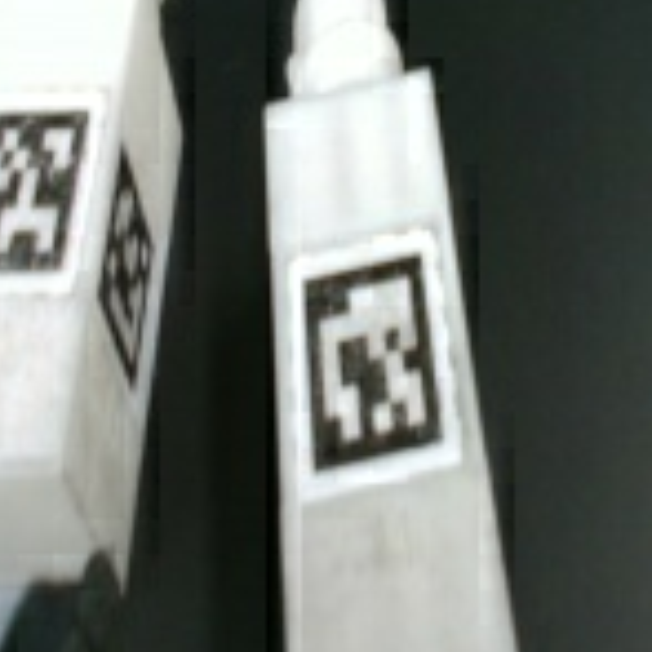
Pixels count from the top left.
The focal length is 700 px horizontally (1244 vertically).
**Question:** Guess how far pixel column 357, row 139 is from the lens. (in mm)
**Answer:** 123 mm.

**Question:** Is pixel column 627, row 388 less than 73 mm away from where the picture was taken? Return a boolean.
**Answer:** False

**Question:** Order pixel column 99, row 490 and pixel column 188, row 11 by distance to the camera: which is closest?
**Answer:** Pixel column 99, row 490.

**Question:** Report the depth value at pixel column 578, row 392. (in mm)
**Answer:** 136 mm.

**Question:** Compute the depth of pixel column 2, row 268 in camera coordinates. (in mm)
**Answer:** 121 mm.

